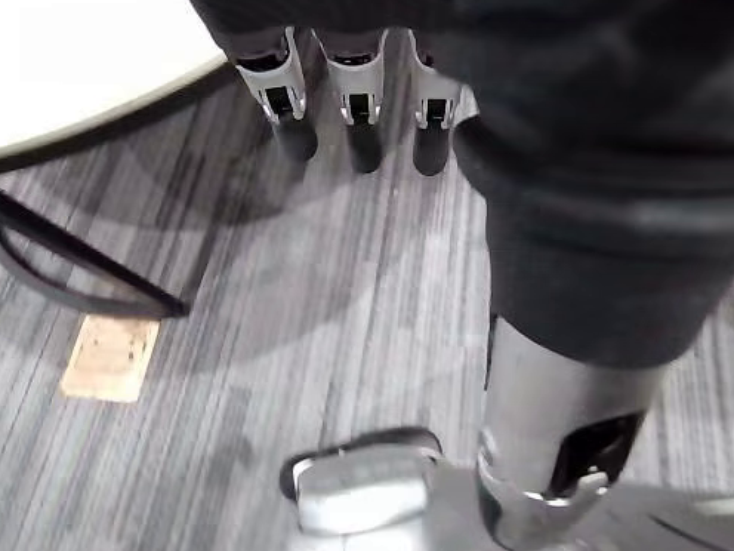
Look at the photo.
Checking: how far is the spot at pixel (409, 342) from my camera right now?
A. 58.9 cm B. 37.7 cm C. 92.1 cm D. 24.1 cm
A
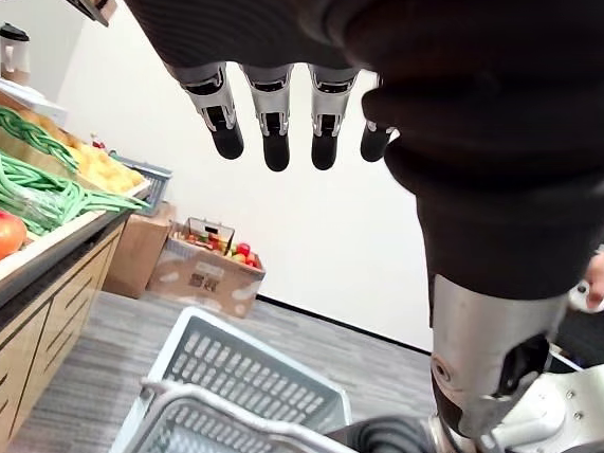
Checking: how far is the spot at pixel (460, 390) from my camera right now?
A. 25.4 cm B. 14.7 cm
B
